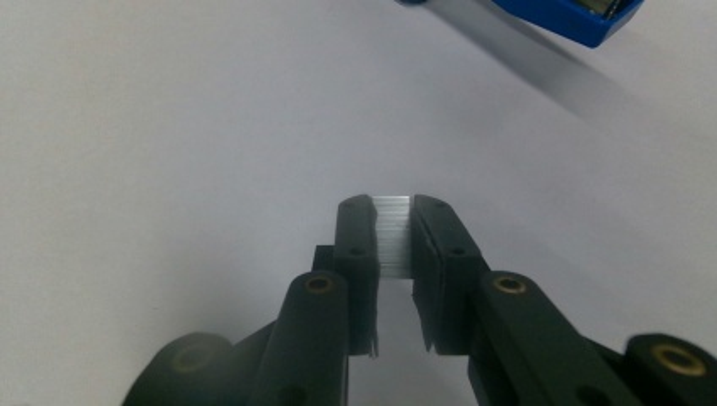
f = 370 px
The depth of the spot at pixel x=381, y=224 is 3.9 inches.
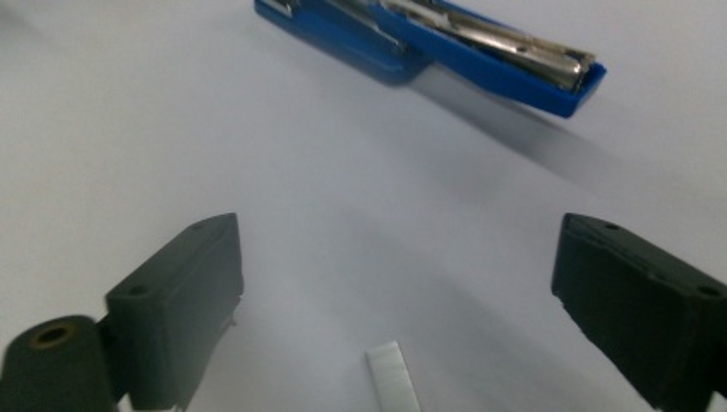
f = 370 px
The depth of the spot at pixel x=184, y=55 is 9.2 inches.
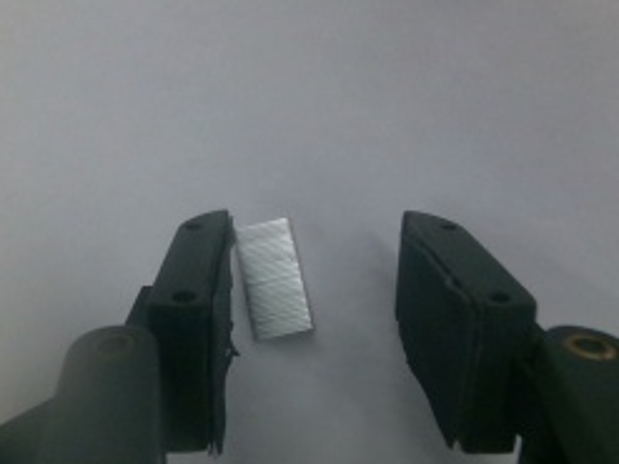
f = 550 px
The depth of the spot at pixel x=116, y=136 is 5.2 inches.
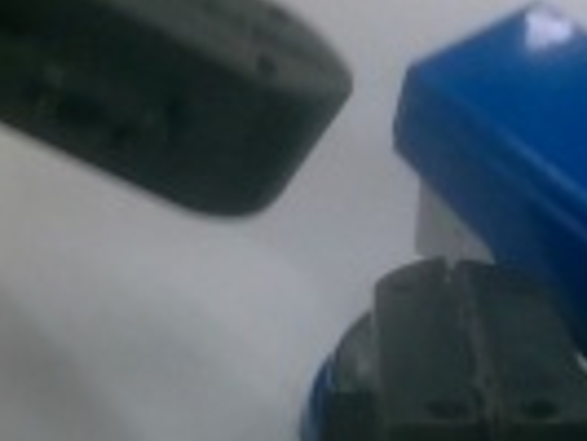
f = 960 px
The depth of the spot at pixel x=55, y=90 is 4.3 inches.
